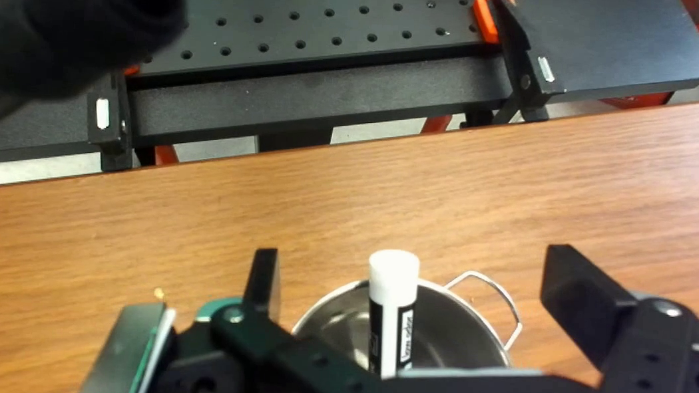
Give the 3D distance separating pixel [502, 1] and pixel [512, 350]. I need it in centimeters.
approx. 23.6 cm
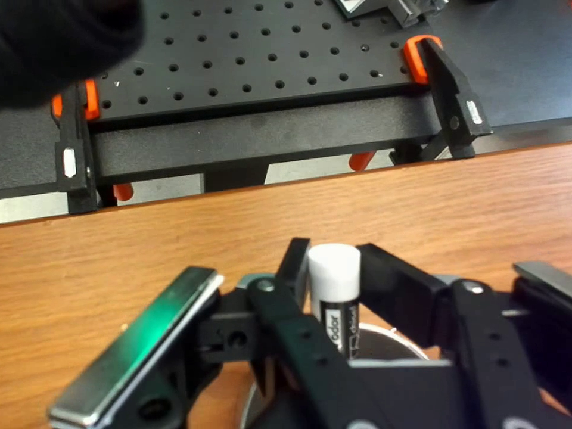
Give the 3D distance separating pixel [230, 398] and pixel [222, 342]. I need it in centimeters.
approx. 14.3 cm
